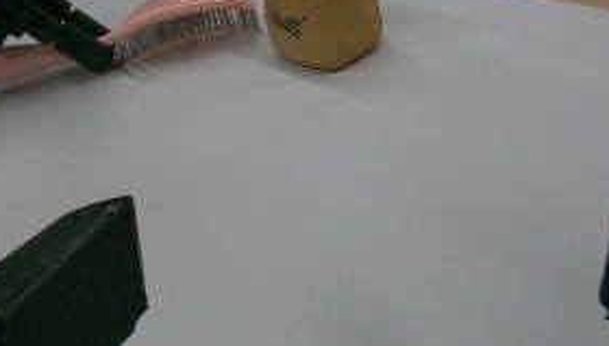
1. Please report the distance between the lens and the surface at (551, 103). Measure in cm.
26 centimetres
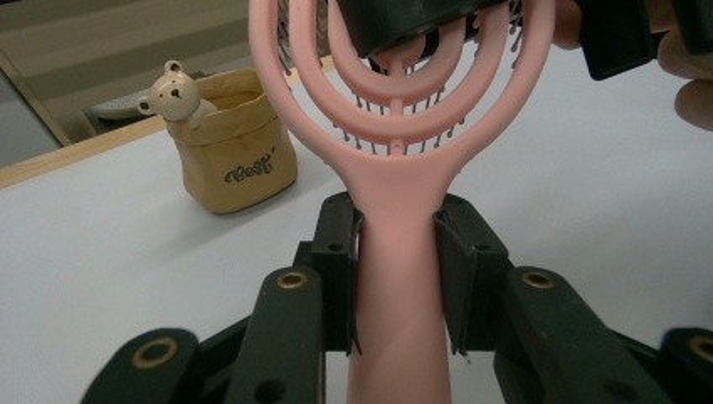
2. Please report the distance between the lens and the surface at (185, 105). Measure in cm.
21 centimetres
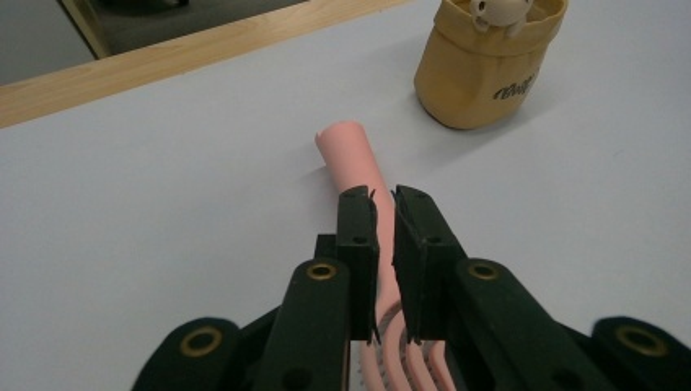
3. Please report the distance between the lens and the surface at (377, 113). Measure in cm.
27 centimetres
